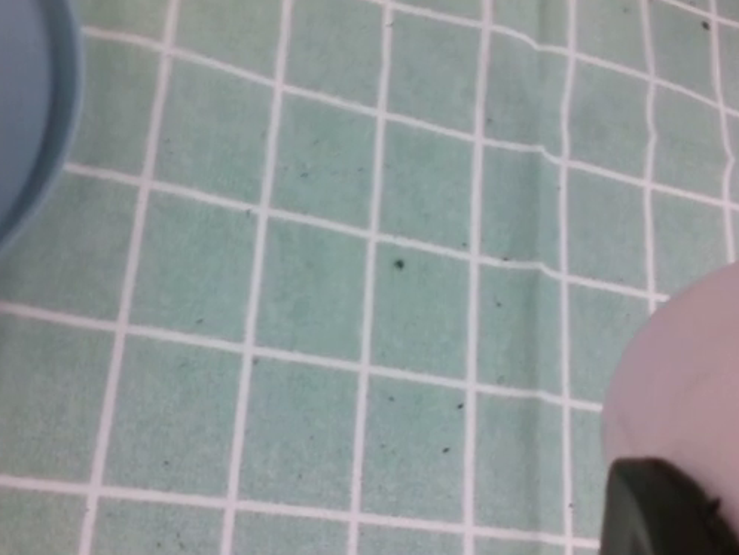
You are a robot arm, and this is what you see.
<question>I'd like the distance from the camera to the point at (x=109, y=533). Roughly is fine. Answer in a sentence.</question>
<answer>The point at (x=109, y=533) appears at a camera distance of 25 cm.</answer>
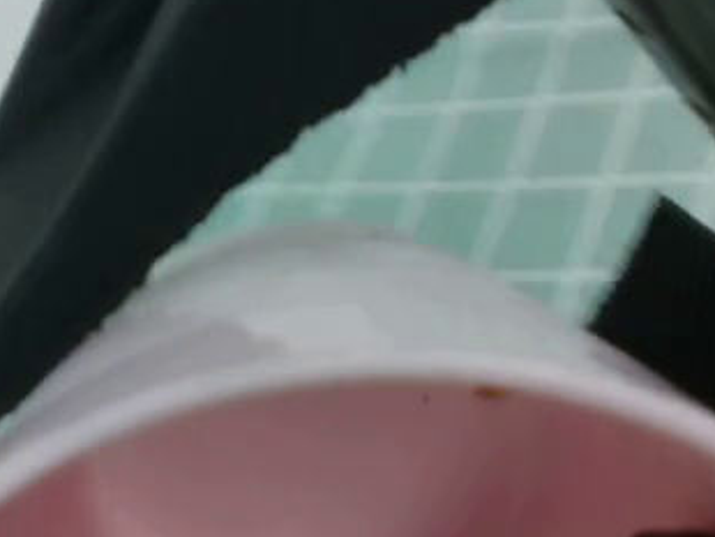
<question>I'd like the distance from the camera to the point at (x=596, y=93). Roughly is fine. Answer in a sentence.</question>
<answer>The point at (x=596, y=93) appears at a camera distance of 57 cm.</answer>
